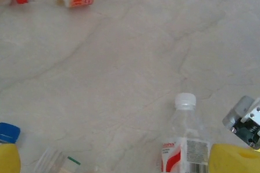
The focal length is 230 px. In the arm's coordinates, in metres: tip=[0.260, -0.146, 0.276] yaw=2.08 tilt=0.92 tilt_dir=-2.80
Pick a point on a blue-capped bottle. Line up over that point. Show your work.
Blue-capped bottle: pixel (6, 133)
Where the gripper would land: (75, 171)
Offset right in the picture ≈ -0.090 m
Offset up in the picture ≈ 0.044 m
Picture right, in the arm's axes = (cos(yaw), sin(yaw)) = (cos(2.08), sin(2.08)) = (-0.487, 0.873)
Picture up, in the arm's axes = (-sin(yaw), cos(yaw)) = (-0.873, -0.487)
Move = offset right · picture right + offset up · picture up = -0.090 · (-0.487, 0.873) + 0.044 · (-0.873, -0.487) = (0.005, -0.100) m
Goal = tip + move = (0.260, -0.146) + (0.005, -0.100) = (0.265, -0.246) m
Distance to move = √(0.005² + (-0.100)²) = 0.100 m
Lined up before the move (within 0.02 m)? 0.100 ≥ 0.02, so no
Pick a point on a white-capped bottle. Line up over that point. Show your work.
White-capped bottle: pixel (185, 150)
Where the gripper would land: (75, 171)
Offset right in the picture ≈ 0.142 m
Offset up in the picture ≈ 0.025 m
Picture right, in the arm's axes = (cos(yaw), sin(yaw)) = (cos(2.08), sin(2.08)) = (-0.487, 0.873)
Picture up, in the arm's axes = (-sin(yaw), cos(yaw)) = (-0.873, -0.487)
Move = offset right · picture right + offset up · picture up = 0.142 · (-0.487, 0.873) + 0.025 · (-0.873, -0.487) = (-0.091, 0.112) m
Goal = tip + move = (0.260, -0.146) + (-0.091, 0.112) = (0.169, -0.034) m
Distance to move = √((-0.091)² + 0.112²) = 0.144 m
Lined up before the move (within 0.02 m)? 0.144 ≥ 0.02, so no
